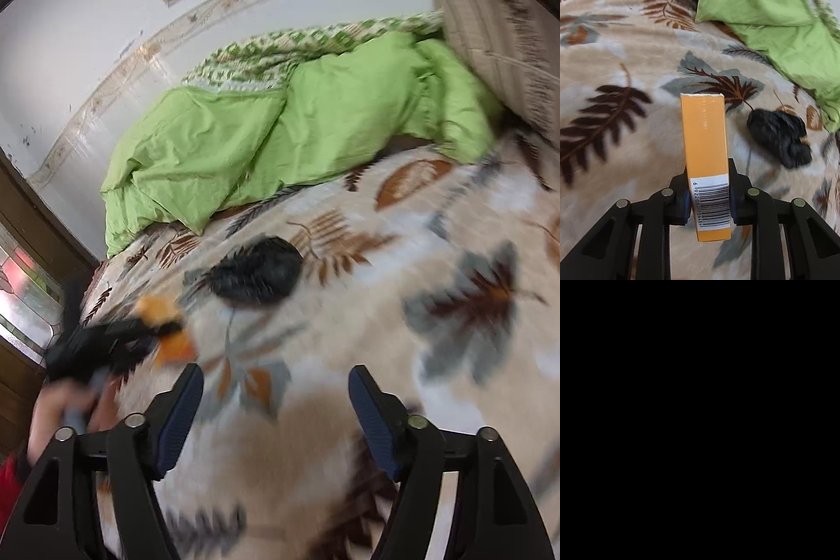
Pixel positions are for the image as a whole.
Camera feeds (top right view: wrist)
Prompt: Measure the width of the orange carton located at 705,154 from the image. (Unit: centimetres)
Response: 2.4 centimeters.

Prompt: How far away from the viewer does the crumpled black plastic bag located at 780,137 sit? (Unit: centimetres)
Response: 16.5 centimeters.

